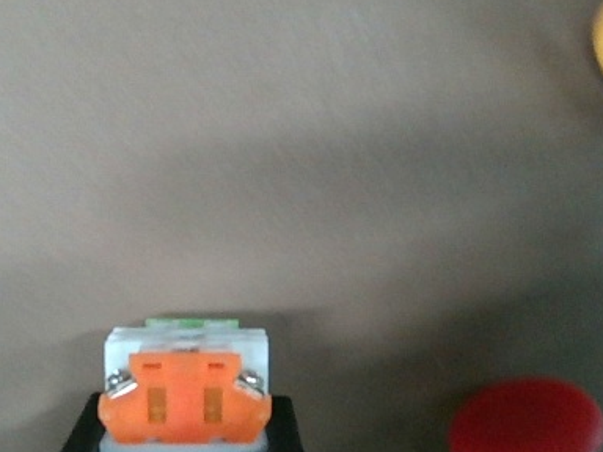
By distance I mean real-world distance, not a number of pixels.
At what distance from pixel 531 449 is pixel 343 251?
0.220ft

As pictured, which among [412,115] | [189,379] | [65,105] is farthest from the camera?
[412,115]

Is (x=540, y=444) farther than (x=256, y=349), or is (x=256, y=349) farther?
(x=540, y=444)

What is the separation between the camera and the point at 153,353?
12.6 cm

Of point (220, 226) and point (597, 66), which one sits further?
point (597, 66)

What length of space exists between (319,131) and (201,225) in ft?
0.13

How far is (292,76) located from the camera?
16.2 cm

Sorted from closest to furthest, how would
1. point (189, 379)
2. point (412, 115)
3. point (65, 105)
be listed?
point (189, 379)
point (65, 105)
point (412, 115)

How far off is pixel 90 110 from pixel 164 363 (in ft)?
0.22

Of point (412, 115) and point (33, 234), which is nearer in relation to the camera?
point (33, 234)

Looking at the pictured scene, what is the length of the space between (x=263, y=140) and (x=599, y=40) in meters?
0.09

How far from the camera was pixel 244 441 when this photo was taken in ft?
0.42

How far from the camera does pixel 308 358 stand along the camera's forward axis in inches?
6.66

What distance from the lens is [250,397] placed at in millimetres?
128

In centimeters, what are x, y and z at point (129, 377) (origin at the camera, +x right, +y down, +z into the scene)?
(-3.7, 3.3, 12.7)

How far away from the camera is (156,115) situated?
154mm

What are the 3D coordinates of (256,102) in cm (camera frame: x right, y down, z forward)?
(-1.2, -3.2, 16.0)

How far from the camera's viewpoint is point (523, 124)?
0.18 meters

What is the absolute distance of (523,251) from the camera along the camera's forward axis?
182 millimetres

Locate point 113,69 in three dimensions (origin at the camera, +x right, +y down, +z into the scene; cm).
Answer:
(-4.8, -4.0, 15.1)

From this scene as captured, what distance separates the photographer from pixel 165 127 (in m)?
0.15

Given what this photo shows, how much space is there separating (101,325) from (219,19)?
8.6 cm

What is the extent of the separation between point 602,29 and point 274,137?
0.09 meters
